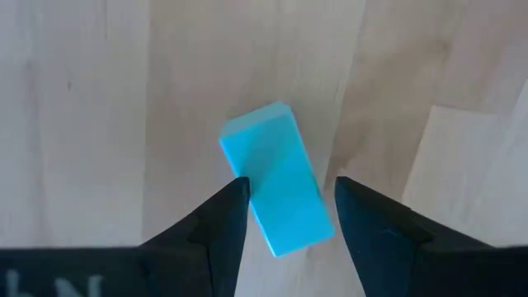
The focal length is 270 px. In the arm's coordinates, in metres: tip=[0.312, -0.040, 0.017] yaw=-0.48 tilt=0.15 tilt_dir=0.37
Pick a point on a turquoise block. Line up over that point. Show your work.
Turquoise block: pixel (261, 140)
Where the gripper would land: (289, 194)
Offset right in the picture: about -0.011 m
Offset up in the picture: about 0.021 m
Picture right, in the arm's axes = (cos(yaw), sin(yaw)) = (cos(-0.48), sin(-0.48)) = (0.887, -0.462)
Picture up, in the arm's axes = (-sin(yaw), cos(yaw)) = (0.462, 0.887)
Move = offset right * picture right + offset up * picture up = -0.011 * (0.887, -0.462) + 0.021 * (0.462, 0.887) = (0.000, 0.024) m
Target = tip + move = (0.312, -0.040) + (0.000, 0.024) = (0.312, -0.016) m
Length of the move = sqrt(0.000^2 + 0.024^2) = 0.024 m
Lined up before moving (within 0.02 m)? 0.024 >= 0.02, so no
